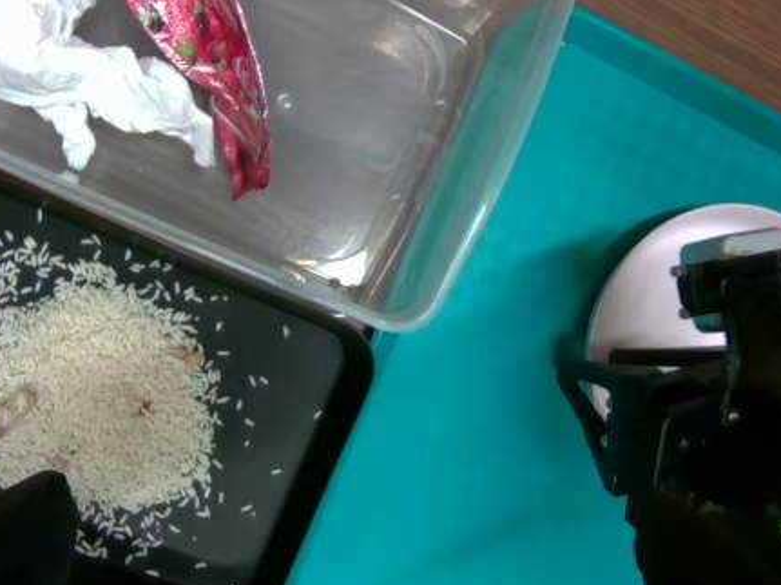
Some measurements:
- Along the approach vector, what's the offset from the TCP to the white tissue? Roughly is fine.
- 216 mm
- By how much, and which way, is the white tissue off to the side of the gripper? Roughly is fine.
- 138 mm to the left
